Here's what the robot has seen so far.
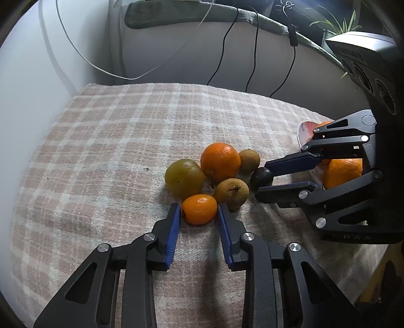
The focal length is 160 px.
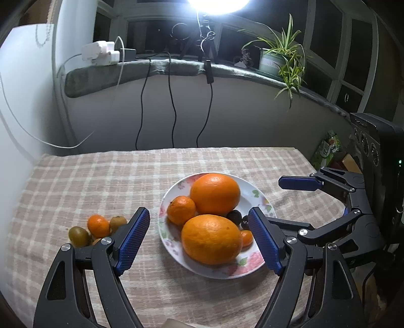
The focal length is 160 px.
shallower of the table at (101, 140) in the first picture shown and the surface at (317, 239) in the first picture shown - the surface at (317, 239) in the first picture shown
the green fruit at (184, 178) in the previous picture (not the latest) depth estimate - 12.1 centimetres
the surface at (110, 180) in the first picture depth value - 13.1 centimetres
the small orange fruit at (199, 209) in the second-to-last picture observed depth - 11.1 centimetres
